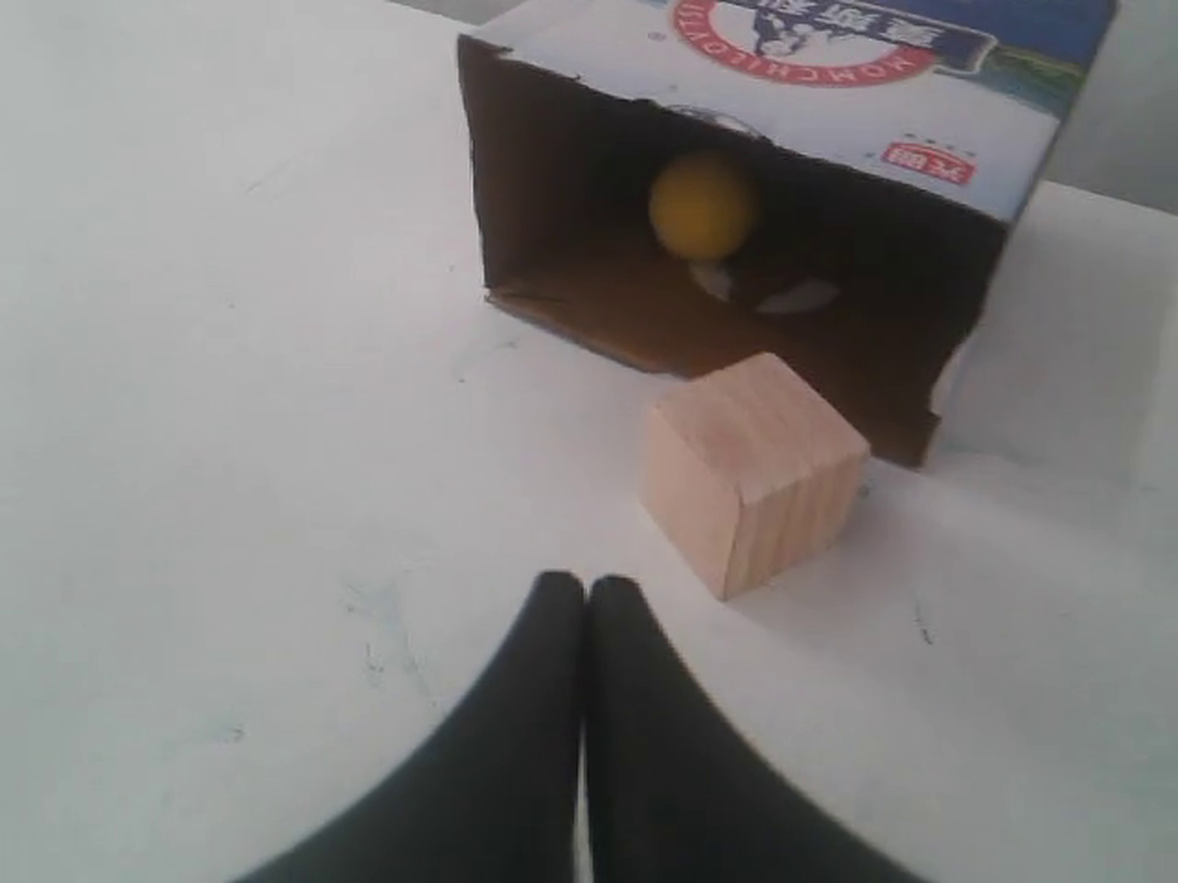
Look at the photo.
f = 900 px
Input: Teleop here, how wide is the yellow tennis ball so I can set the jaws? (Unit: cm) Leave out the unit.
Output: 6
